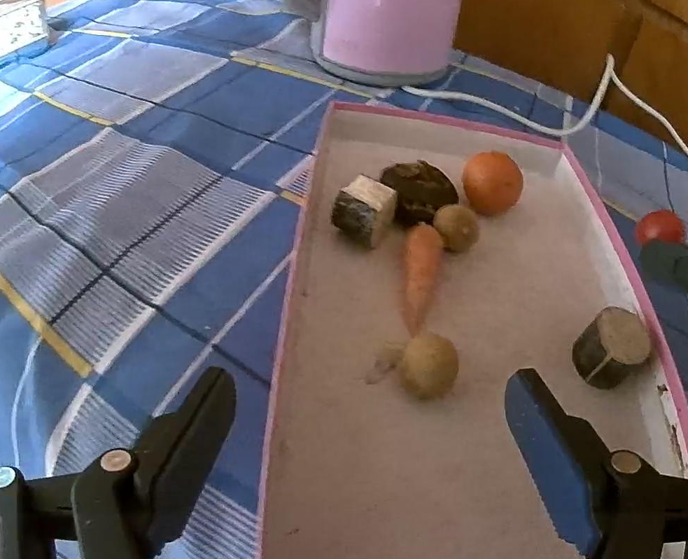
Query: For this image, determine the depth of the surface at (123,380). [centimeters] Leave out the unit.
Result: 16.8
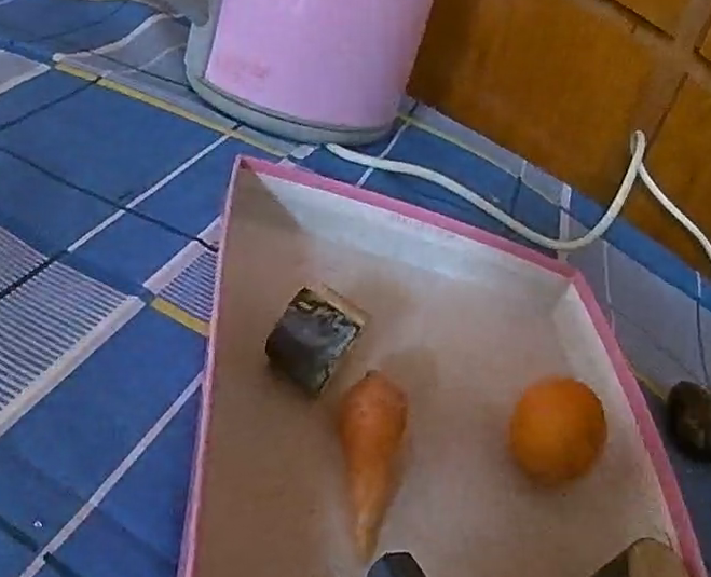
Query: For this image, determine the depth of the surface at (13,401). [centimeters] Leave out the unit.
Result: 17.8
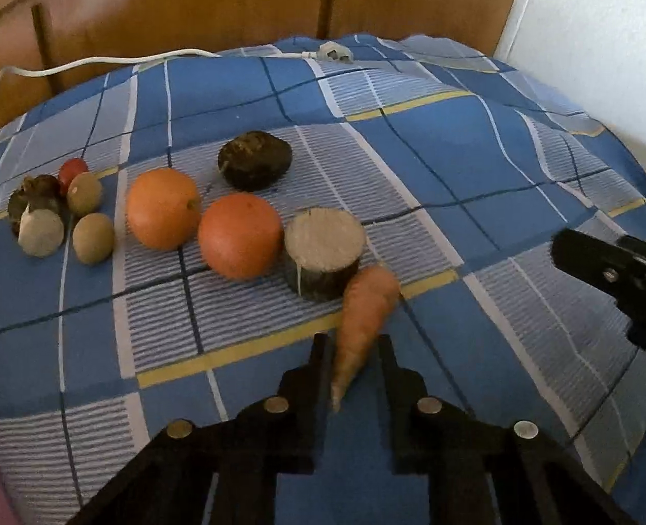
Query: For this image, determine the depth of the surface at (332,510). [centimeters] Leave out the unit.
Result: 8.9
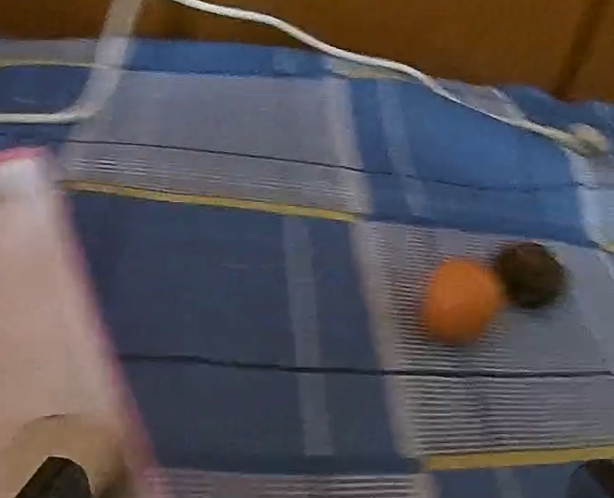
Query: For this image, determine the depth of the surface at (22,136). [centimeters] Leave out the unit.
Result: 32.0
